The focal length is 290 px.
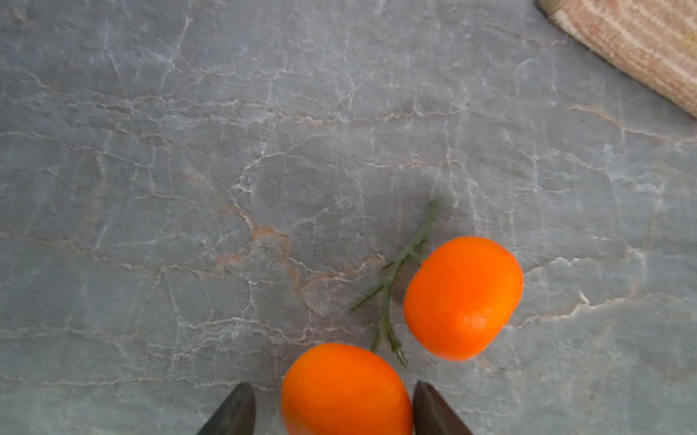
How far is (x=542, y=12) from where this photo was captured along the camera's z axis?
165 mm

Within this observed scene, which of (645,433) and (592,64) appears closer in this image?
(645,433)

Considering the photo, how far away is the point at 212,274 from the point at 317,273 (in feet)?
0.138

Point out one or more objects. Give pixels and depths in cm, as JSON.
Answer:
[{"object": "gray worktop", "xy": [148, 147], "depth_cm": 11.5}, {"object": "tan mat", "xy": [661, 49], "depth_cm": 16.2}, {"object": "thin green twig", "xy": [389, 298], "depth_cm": 12.2}]

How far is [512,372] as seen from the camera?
0.418ft

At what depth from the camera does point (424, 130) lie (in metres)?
0.140

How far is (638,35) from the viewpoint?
16.1cm

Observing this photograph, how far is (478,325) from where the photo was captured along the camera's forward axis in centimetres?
9.2

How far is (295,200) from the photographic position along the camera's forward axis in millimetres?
123

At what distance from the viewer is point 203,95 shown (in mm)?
123

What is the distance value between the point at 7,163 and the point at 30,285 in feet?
0.147

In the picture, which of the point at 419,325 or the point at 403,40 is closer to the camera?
the point at 419,325

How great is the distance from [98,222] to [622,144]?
0.818ft

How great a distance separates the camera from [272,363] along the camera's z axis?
110mm

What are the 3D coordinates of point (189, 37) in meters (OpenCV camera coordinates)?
(-0.070, -0.074, 0.127)

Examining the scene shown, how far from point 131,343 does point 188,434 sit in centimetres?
3.8

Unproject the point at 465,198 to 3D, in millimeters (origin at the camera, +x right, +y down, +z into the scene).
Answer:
(54, -8, 138)

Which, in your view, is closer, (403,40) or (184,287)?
(184,287)
